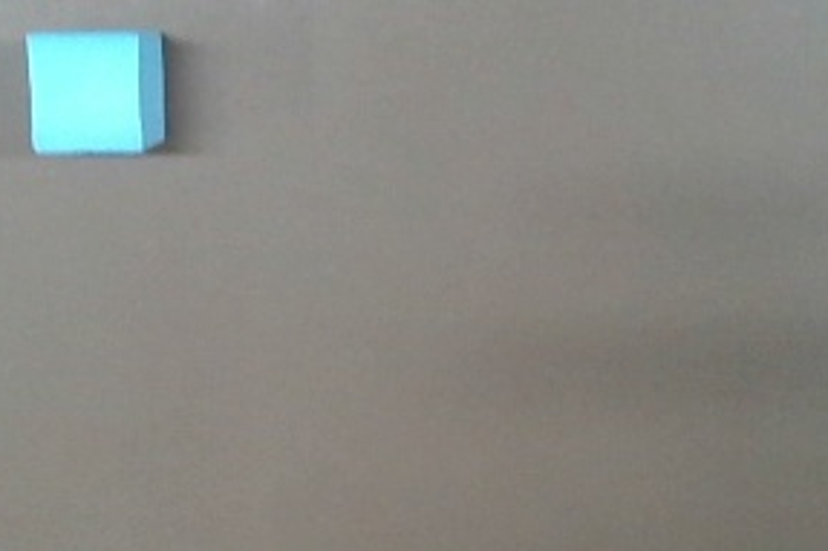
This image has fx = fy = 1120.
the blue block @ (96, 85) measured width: 69 millimetres
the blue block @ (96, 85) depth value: 573 millimetres
